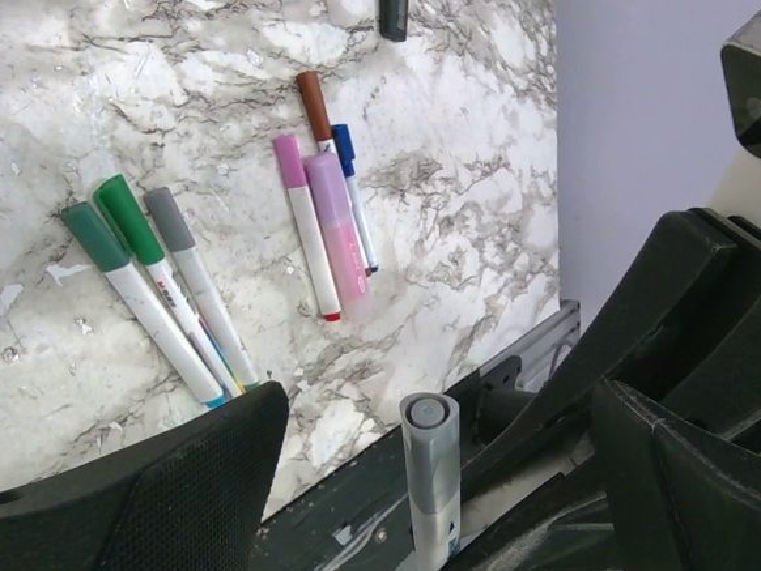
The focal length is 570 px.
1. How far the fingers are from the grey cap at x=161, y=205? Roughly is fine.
Roughly 201 millimeters.
